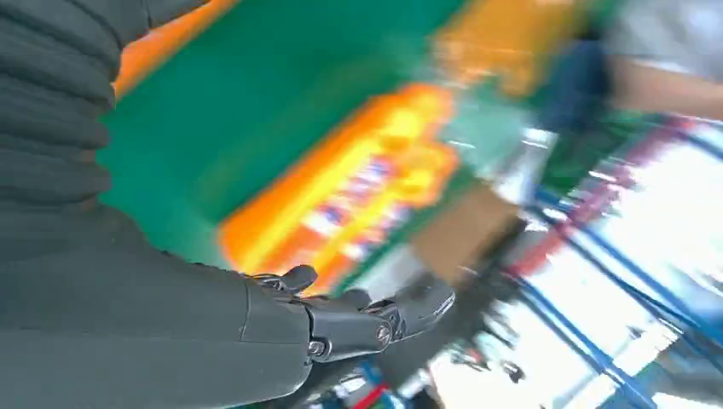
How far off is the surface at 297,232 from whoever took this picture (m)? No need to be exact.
about 0.35 metres
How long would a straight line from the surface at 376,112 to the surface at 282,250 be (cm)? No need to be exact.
about 16 centimetres
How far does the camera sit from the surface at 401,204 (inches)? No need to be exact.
about 18 inches
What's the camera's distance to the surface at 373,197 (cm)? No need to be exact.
about 39 centimetres
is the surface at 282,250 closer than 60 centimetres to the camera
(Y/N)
Y
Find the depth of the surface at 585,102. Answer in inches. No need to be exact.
about 25 inches
